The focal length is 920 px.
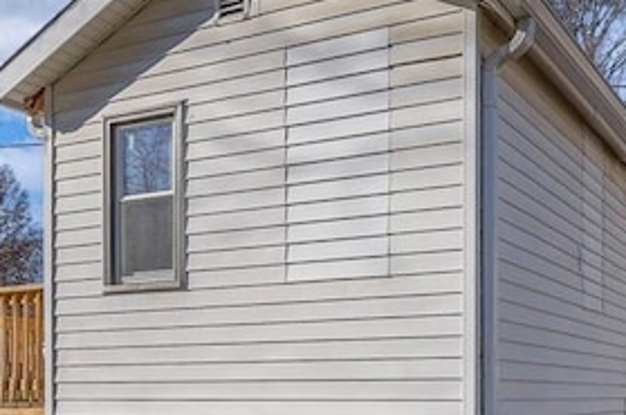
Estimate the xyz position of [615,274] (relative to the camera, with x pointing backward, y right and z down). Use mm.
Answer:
(-8973, 2991, 664)

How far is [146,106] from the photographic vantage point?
7.21 meters

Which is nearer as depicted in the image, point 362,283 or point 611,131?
point 362,283

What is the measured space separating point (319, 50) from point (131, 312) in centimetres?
245

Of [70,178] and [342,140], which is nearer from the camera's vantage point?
[342,140]

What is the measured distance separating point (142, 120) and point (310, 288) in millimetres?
2053

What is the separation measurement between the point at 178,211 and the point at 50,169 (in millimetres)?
1424

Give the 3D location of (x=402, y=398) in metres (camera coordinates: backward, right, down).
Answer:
(-5.79, 0.57, 1.22)

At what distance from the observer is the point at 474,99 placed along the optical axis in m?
5.77

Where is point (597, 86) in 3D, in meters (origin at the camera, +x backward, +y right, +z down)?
(-7.31, 2.26, -0.95)

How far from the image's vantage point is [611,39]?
18770 millimetres

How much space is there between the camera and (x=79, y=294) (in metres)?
7.37

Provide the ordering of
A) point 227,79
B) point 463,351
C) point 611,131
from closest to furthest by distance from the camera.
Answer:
point 463,351 → point 227,79 → point 611,131

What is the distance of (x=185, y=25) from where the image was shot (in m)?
7.12

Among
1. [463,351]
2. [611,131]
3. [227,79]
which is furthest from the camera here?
[611,131]

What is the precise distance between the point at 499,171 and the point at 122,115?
120 inches

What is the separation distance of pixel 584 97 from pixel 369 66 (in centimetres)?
215

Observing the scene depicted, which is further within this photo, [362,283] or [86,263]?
[86,263]

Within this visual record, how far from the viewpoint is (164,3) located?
23.8 feet

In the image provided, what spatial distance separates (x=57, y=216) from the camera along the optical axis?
755 centimetres

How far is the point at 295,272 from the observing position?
20.7 feet

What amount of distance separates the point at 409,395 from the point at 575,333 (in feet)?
7.92

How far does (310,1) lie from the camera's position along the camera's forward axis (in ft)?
21.5
